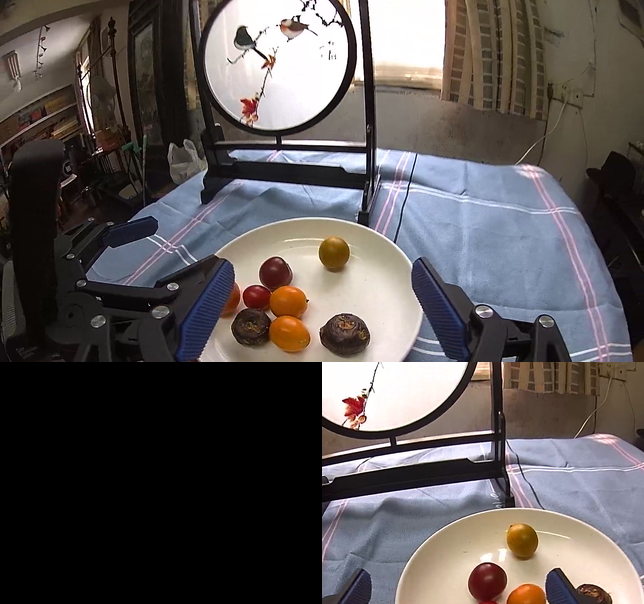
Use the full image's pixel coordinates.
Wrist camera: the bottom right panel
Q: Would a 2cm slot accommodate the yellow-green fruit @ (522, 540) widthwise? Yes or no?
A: No.
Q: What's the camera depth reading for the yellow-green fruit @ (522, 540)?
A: Approximately 27.3cm.
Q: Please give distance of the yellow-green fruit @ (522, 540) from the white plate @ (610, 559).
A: Approximately 11.2cm.
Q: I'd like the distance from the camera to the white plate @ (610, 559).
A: Approximately 23.7cm.
